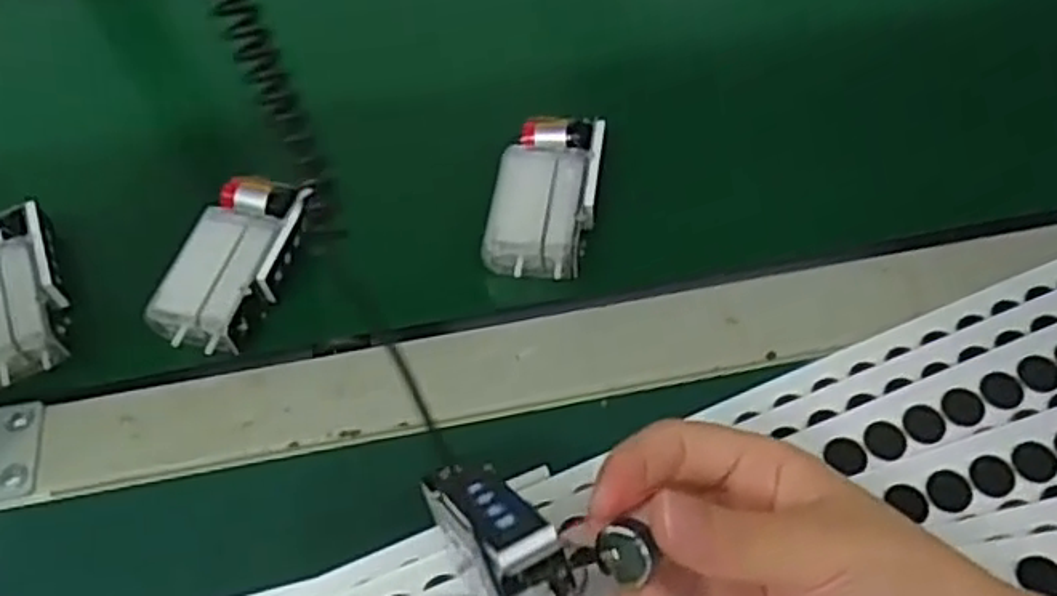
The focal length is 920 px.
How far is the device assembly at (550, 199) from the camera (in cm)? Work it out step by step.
Edge pixels: (552, 117), (531, 278)
Real size ≈ 7.0 cm
Apparent size = √((552 - 531)² + (278 - 117)²) = 162 px
Distance from the camera = focal length × real size / apparent size = 920 × 7.0 / 162 = 39.8 cm
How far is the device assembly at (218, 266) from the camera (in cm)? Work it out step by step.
Edge pixels: (279, 182), (179, 347)
Real size ≈ 8.1 cm
Apparent size = √((279 - 179)² + (347 - 182)²) = 193 px
Distance from the camera = focal length × real size / apparent size = 920 × 8.1 / 193 = 38.6 cm
